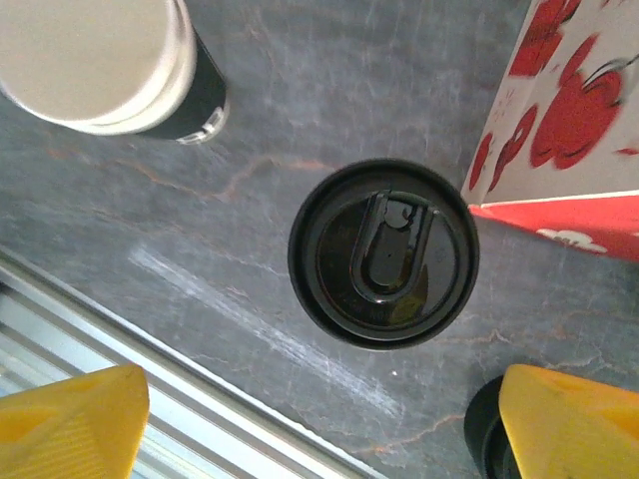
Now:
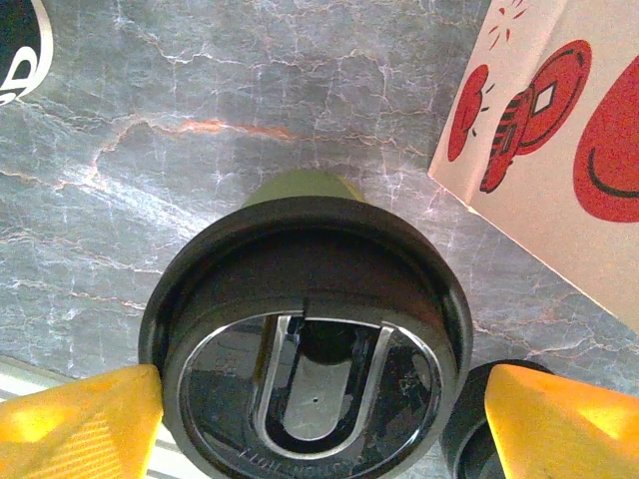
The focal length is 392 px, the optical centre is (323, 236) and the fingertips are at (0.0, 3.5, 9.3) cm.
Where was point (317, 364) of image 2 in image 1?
[392, 232]
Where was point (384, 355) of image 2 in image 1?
[430, 224]
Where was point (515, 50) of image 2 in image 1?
[506, 120]
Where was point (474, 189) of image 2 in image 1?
[485, 194]
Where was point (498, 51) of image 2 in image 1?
[498, 123]
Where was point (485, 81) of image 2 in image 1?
[491, 139]
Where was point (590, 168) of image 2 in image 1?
[538, 150]
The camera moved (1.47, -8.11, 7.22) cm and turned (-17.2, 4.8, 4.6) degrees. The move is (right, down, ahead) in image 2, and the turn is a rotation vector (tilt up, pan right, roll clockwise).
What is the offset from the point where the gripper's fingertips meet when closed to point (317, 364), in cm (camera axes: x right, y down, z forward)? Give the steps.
Same point in image 1: (392, 232)
Lens distortion: small
Without the rotation = (392, 232) rotated by (17.2, -4.8, -4.6) degrees = (356, 107)
Shift in y = 107 - 364 = -257 px
Pixels from centre = 107 - 236 = -129 px
Depth = (focal length * move down - pixels from centre * move ahead) / shift = (392 * (-8.11) - (-129) * 7.22) / (-257) = (-3179.12 - (-931.38)) / (-257) = -2247.74 / (-257) = 8.7 cm
Right of the camera = (x - centre x) * depth / focal length = (317 - 323) * 8.7 / 392 = -0.1 cm
Down from the camera = (y - centre y) * depth / focal length = (364 - 236) * 8.7 / 392 = 2.8 cm
Offset = (right, down, depth) - fingertips = (-0.1, 2.8, 8.7) - (0.0, 3.5, 9.3) = (-0.1, -0.7, -0.6) cm
Between the fingers? yes
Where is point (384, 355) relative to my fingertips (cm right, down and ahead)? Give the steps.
Same point in image 1: (430, 224)
Lens distortion: small
Without the rotation = (430, 224) rotated by (17.2, -4.8, -4.6) degrees = (394, 95)
Shift in y = 95 - 355 = -260 px
Pixels from centre = 95 - 236 = -141 px
Depth = (focal length * move down - pixels from centre * move ahead) / shift = (392 * (-8.11) - (-141) * 7.22) / (-260) = (-3179.12 - (-1018.02)) / (-260) = -2161.1 / (-260) = 8.3 cm
Right of the camera = (x - centre x) * depth / focal length = (384 - 323) * 8.3 / 392 = 1.3 cm
Down from the camera = (y - centre y) * depth / focal length = (355 - 236) * 8.3 / 392 = 2.5 cm
Offset = (right, down, depth) - fingertips = (1.3, 2.5, 8.3) - (0.0, 3.5, 9.3) = (1.3, -1.0, -1.0) cm
Between the fingers? maybe
